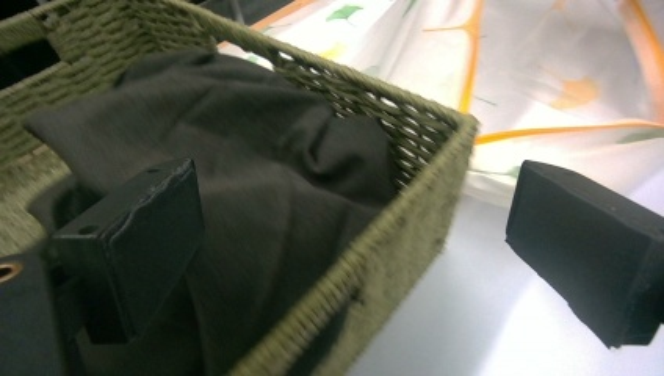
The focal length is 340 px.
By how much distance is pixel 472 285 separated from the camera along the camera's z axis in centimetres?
22.9

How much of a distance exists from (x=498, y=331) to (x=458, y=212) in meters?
0.090

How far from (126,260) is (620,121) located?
1.296ft

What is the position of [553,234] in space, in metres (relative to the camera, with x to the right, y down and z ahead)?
(0.047, 0.010, 0.072)

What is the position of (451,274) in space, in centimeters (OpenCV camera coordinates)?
(8.3, 6.0, 23.5)

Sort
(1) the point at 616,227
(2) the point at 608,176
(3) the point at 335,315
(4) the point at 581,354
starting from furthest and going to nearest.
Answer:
(2) the point at 608,176, (4) the point at 581,354, (3) the point at 335,315, (1) the point at 616,227

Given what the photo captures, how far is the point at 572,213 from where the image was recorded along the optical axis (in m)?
0.067

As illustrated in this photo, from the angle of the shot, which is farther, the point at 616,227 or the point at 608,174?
the point at 608,174

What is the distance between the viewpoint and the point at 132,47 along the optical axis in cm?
35.5

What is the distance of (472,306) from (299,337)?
145 millimetres

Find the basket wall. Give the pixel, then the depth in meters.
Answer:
(407, 235), 0.166 meters

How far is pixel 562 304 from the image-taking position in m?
0.217

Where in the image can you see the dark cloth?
(259, 157)

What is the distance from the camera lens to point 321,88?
0.723 ft

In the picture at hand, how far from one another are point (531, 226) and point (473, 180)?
22.1cm

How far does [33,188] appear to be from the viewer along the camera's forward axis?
32.1cm

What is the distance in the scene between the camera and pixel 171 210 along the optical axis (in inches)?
2.90

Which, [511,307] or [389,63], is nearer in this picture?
[511,307]

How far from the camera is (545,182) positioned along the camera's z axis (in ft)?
0.242
